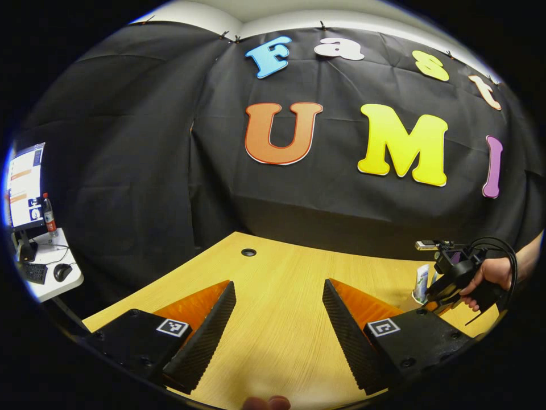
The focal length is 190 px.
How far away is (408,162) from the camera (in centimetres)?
48.3

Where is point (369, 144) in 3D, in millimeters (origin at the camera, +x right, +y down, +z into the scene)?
(323, -237, 523)

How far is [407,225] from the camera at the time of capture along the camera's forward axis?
0.528 meters

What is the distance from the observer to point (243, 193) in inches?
28.29

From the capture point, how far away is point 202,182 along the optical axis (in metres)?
0.765

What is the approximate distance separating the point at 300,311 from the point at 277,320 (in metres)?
0.065

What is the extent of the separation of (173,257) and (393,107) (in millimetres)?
1170

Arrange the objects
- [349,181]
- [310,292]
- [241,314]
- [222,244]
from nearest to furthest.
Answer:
1. [241,314]
2. [310,292]
3. [349,181]
4. [222,244]

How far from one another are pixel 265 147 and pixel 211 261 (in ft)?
1.621

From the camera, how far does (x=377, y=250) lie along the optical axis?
59.3cm

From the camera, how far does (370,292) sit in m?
0.406

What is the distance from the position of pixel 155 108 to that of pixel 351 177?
2.690 feet

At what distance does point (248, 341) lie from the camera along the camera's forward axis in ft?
0.847

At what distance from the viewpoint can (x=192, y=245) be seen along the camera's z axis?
2.729 ft

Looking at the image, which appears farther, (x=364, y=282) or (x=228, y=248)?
(x=228, y=248)

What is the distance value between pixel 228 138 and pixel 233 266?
1.804ft

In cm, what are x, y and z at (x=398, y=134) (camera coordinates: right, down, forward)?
(42.3, -28.3, 47.3)

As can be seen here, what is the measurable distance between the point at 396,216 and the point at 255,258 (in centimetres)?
52.1

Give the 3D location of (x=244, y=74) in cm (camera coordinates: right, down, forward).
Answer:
(-14.0, -66.7, 61.8)

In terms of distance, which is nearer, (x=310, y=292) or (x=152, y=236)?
(x=310, y=292)

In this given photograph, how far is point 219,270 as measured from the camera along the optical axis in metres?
0.497

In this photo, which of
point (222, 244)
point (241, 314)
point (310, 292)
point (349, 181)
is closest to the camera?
point (241, 314)

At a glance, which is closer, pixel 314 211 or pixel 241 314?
pixel 241 314
